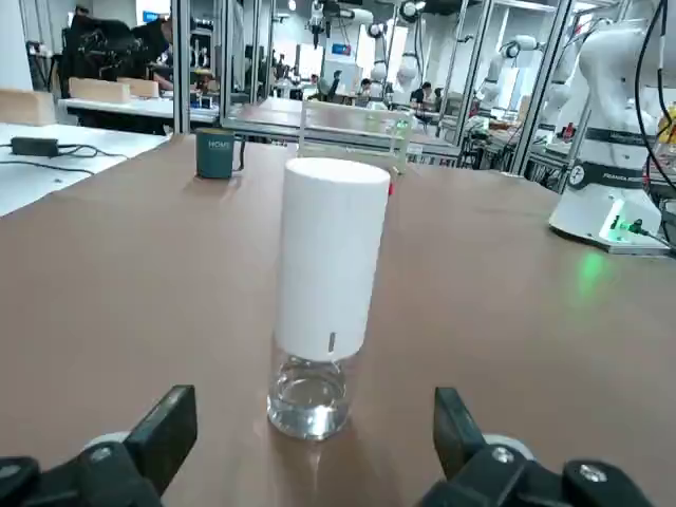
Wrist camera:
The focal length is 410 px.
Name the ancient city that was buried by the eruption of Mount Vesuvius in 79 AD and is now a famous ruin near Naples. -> Pompeii
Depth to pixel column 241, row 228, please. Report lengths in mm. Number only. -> 648
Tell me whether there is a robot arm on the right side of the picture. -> Yes, a white robot arm stands on the right side.
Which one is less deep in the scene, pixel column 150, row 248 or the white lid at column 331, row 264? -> white lid at column 331, row 264
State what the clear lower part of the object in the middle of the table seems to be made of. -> Clear plastic or glass
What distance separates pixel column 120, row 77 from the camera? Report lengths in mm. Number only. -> 2490
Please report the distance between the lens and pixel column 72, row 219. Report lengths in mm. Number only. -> 596
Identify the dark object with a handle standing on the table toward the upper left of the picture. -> It is a dark green mug.
